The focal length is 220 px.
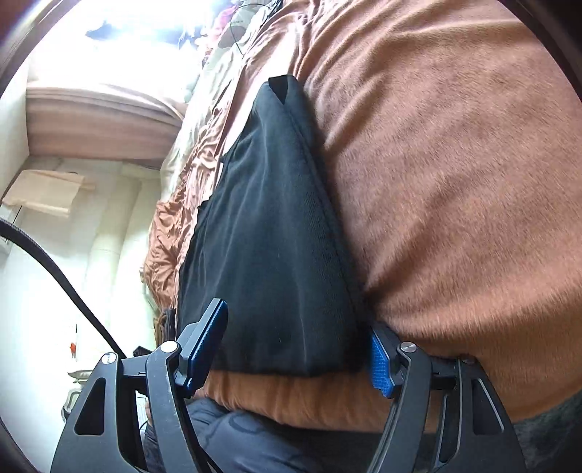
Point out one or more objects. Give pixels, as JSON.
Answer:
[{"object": "blanket", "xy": [454, 182]}]

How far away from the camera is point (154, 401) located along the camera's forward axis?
50 mm

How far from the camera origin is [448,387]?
0.210 feet

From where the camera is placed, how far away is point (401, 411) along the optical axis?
0.165ft

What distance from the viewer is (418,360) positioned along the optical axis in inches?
2.78
